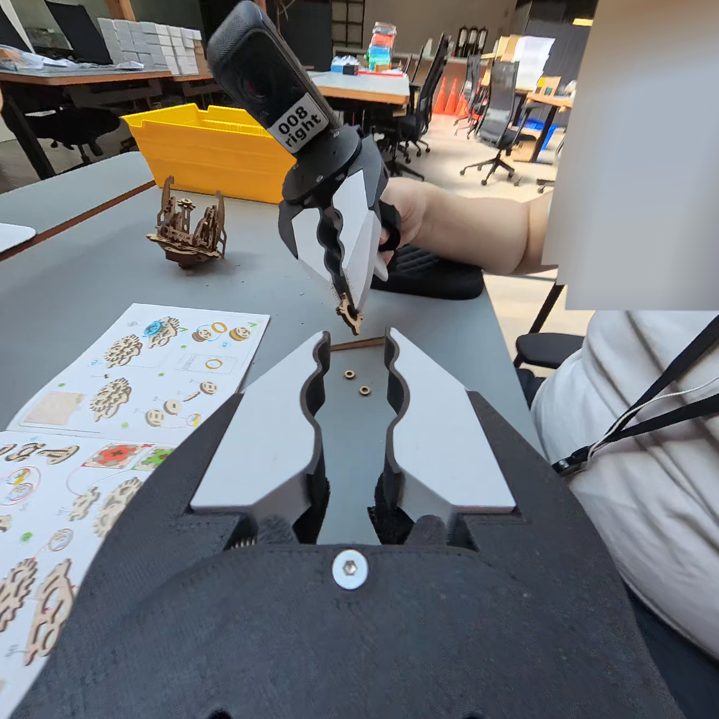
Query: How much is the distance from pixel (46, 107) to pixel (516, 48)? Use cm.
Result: approximately 584.8 cm
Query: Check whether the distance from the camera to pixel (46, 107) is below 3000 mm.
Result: yep
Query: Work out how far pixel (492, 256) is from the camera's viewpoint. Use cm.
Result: approximately 36.4 cm
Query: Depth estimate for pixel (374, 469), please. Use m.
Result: approximately 0.211 m
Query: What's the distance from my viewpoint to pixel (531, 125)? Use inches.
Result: approximately 159.6 in
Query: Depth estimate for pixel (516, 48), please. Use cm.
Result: approximately 445.4 cm
